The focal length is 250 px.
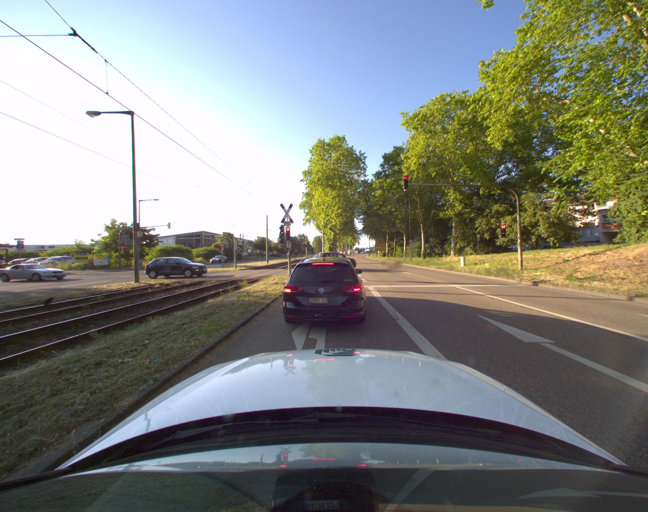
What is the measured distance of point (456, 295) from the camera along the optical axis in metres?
8.75

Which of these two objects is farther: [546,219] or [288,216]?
[546,219]

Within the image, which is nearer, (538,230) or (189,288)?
(189,288)

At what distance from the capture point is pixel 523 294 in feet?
28.8

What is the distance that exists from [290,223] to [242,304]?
30.3 ft

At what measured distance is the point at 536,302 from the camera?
7406mm

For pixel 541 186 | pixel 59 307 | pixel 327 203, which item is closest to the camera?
pixel 59 307

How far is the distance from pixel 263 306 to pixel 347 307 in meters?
3.09

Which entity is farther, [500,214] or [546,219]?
[500,214]

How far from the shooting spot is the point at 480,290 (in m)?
9.76

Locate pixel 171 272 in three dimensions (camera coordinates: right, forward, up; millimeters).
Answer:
(-11064, 18867, -1148)

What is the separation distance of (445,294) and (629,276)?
26.3 ft

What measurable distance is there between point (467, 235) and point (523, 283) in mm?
27319

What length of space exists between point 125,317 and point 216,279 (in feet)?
31.3

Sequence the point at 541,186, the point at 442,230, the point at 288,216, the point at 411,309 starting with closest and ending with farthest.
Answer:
the point at 411,309
the point at 288,216
the point at 541,186
the point at 442,230

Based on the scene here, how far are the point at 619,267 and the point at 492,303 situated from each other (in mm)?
8945

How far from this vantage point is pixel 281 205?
1570 cm

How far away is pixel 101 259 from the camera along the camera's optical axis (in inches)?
1369

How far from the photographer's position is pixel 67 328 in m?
6.15

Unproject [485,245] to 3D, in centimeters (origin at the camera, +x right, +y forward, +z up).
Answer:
(2477, 3791, 154)

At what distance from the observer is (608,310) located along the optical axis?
619 centimetres

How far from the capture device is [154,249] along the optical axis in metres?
46.2

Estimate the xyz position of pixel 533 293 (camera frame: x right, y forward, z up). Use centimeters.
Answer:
(756, 892, -132)
